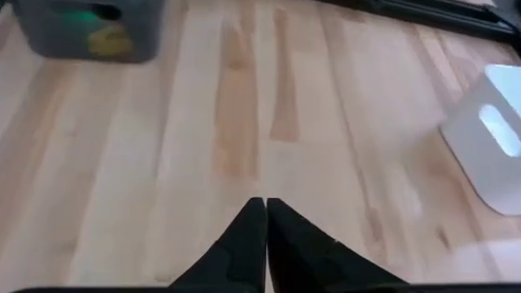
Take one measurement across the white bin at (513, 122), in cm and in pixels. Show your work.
Real size ≈ 15.3 cm
Edge pixels: (510, 67), (510, 214)
Size in pixels = 214 - 67 = 147 px
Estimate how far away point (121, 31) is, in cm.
31.7
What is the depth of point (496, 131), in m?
0.329
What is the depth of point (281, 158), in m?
0.325
